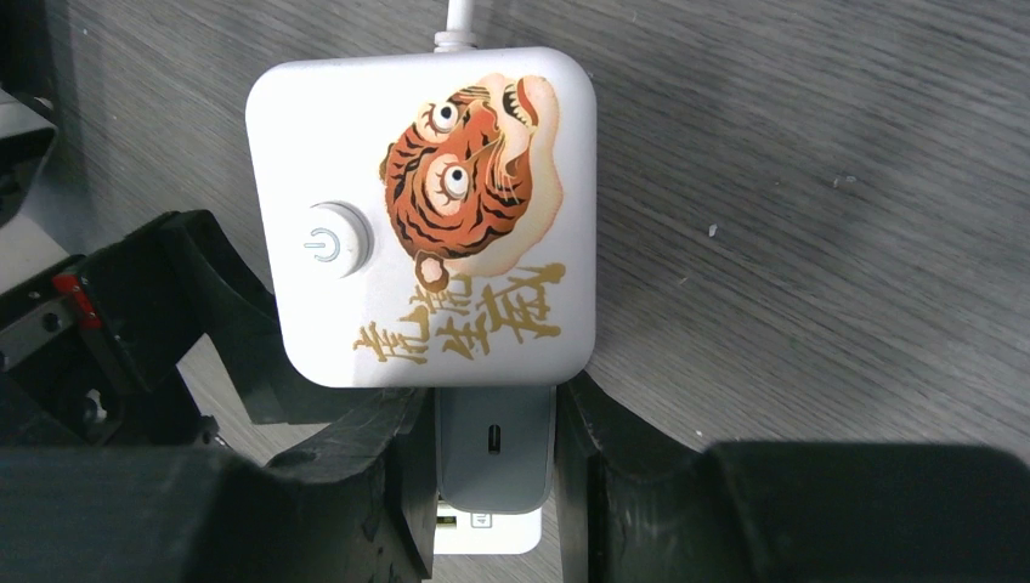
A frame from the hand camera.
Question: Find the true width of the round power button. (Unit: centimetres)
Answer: 1.2 cm

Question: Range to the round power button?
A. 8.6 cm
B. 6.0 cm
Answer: A

